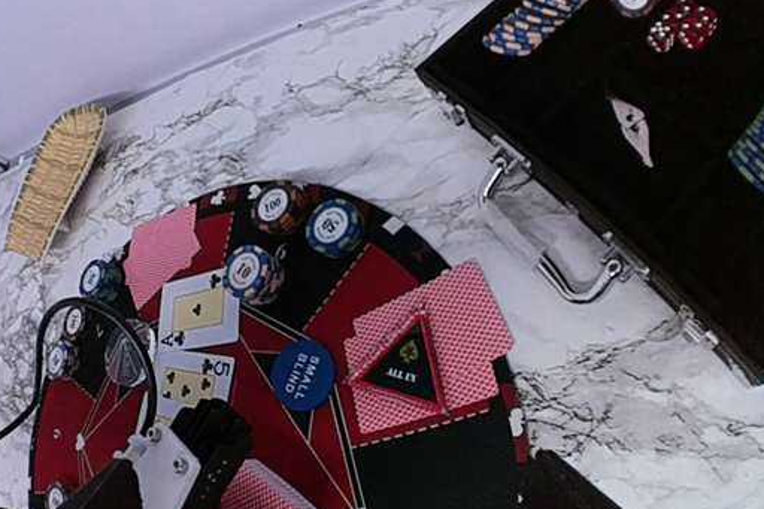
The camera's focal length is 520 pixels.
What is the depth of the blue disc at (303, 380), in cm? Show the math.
Physical size ≈ 4.7 cm
Endpoints: (303, 341), (303, 411)
Size in the image = 411 - 341 = 70 px
Distance = focal length · physical size / size in the image = 520 · 4.7 / 70 = 34.9 cm
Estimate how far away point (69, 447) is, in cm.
42.2
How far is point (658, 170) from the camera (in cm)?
26.2
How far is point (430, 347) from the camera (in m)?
0.297
